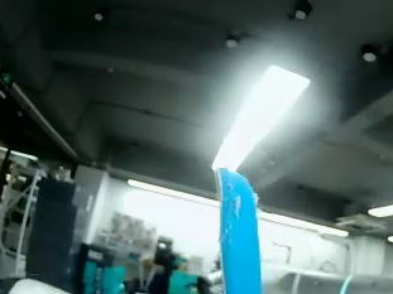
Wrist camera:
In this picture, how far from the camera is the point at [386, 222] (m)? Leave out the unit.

4.38

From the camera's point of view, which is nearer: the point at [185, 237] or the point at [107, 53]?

point at [107, 53]

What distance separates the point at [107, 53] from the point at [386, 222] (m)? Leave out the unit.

5.80

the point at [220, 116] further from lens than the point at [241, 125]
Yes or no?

yes

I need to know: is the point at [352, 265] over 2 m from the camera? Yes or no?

yes

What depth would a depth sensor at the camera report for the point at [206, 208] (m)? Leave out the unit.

5.01

